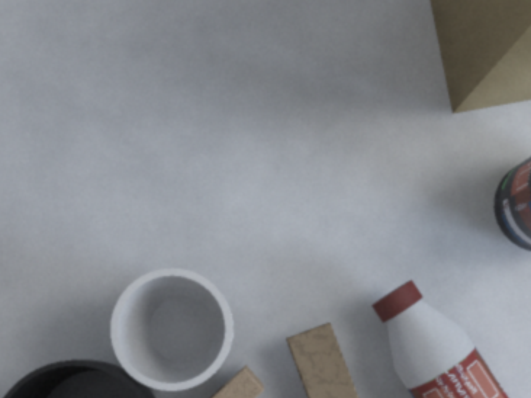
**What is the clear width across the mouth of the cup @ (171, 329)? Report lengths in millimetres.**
61

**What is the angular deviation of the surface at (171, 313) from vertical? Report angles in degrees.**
90

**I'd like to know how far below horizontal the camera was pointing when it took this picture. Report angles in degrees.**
81

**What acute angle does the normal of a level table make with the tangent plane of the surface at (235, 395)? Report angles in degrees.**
90

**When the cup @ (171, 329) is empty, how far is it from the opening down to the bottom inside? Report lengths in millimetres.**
71

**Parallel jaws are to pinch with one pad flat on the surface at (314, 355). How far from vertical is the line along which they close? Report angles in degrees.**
0

